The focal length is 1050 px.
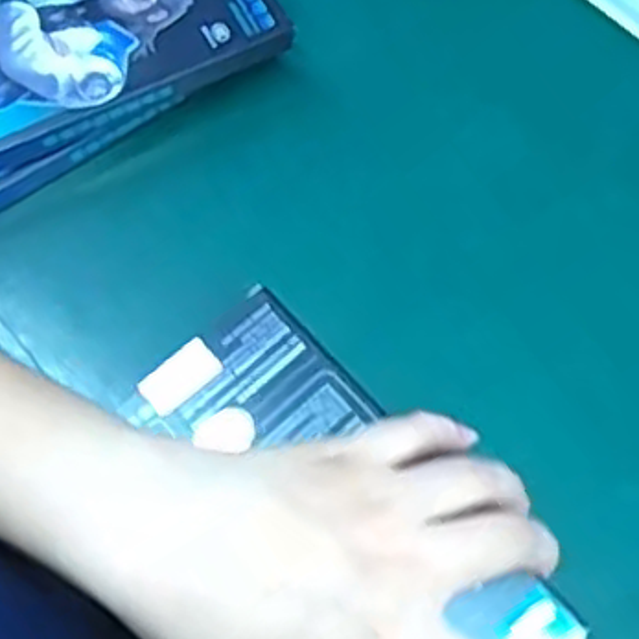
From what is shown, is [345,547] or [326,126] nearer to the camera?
[345,547]

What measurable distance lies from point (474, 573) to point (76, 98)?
8.72 inches

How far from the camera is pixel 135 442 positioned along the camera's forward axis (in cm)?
32.0

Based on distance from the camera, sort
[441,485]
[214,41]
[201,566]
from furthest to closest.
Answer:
[214,41], [441,485], [201,566]

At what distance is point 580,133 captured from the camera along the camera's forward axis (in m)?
0.47

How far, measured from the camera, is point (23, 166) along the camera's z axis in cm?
39.5

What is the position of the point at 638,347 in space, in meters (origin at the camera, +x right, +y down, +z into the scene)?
(0.131, 0.011, 0.446)

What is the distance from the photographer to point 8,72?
387 millimetres

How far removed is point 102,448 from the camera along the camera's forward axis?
316 mm

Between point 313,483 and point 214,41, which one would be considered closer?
point 313,483

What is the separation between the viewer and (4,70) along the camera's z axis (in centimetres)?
38.7

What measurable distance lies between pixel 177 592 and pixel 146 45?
20.9 centimetres

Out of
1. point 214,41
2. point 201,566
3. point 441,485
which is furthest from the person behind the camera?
point 214,41

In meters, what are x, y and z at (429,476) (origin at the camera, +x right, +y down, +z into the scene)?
(0.037, 0.052, 0.359)

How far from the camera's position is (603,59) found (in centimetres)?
47.5

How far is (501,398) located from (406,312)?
0.05 m

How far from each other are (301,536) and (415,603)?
0.136 feet

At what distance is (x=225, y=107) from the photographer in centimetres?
44.1

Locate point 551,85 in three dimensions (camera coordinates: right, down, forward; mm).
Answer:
(103, -104, 470)

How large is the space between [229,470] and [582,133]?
0.24 metres

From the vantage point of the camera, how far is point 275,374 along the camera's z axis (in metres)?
0.39

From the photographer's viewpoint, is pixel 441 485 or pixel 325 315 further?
pixel 325 315

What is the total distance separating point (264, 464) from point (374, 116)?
0.610ft
